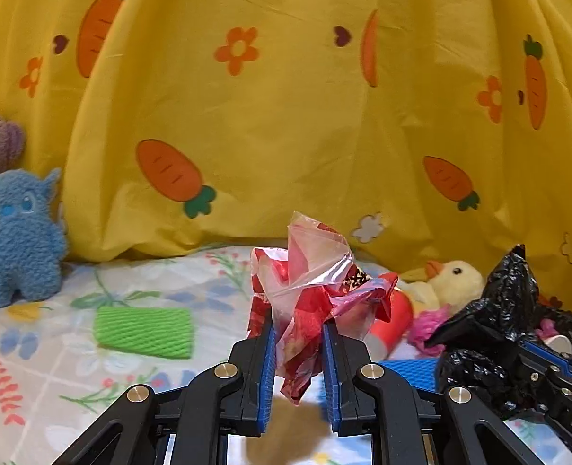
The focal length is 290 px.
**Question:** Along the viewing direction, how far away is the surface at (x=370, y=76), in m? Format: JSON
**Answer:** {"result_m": 0.361}

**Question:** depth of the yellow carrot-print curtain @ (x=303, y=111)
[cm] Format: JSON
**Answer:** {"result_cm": 38.5}

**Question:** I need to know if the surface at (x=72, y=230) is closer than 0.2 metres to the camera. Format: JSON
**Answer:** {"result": false}

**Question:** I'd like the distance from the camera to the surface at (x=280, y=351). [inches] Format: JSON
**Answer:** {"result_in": 4.4}

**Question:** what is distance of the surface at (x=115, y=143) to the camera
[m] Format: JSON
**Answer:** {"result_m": 0.348}

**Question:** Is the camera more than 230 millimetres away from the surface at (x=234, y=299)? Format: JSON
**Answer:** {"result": true}

